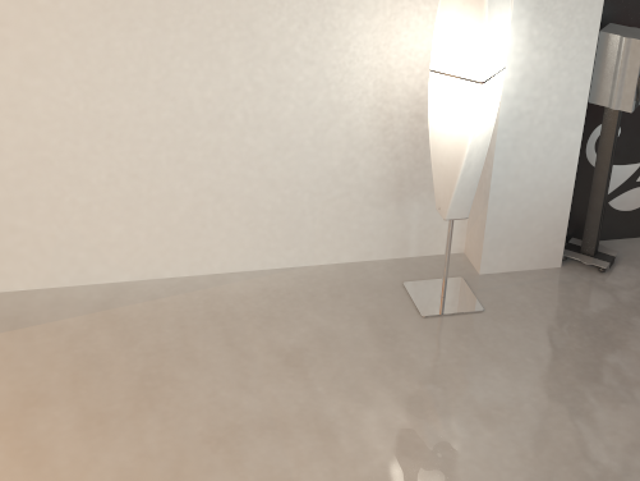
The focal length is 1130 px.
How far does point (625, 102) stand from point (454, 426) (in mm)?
1624

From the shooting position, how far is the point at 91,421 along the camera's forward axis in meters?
4.08

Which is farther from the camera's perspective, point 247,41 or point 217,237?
point 217,237

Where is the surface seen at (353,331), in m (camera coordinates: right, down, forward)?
(0.14, 0.37, 4.65)

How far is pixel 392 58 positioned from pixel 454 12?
53cm

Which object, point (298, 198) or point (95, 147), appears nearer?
point (95, 147)

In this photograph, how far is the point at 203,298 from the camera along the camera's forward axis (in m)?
4.82

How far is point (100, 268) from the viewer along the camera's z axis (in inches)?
191

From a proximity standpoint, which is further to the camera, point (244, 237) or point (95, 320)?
point (244, 237)

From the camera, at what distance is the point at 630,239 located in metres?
5.45

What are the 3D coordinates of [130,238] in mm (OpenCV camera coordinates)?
(-799, -10, 4817)

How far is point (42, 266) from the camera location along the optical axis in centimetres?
478

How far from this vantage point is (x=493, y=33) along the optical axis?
4223 millimetres

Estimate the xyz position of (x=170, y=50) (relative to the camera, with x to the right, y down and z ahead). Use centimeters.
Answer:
(-59, -75, 445)

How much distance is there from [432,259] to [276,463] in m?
1.59

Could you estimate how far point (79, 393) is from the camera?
13.8 feet

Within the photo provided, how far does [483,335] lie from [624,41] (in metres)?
1.35

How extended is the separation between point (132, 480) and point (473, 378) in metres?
1.37

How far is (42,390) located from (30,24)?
1.37m

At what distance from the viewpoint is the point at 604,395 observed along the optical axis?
4.34 metres

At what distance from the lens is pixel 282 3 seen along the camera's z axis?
14.6ft
